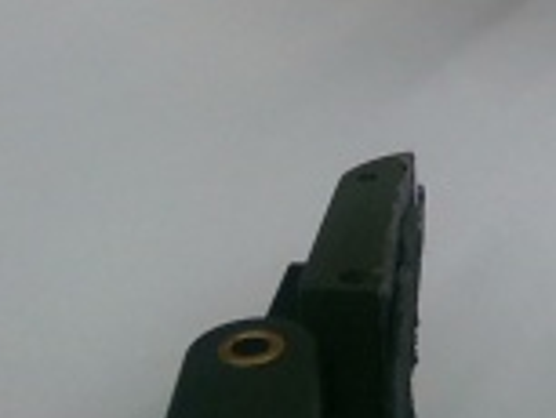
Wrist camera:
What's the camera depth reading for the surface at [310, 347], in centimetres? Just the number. 7
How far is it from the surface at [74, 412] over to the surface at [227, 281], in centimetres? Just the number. 5
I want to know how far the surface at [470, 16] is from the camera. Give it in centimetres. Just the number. 27
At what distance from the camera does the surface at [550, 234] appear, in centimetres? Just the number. 21
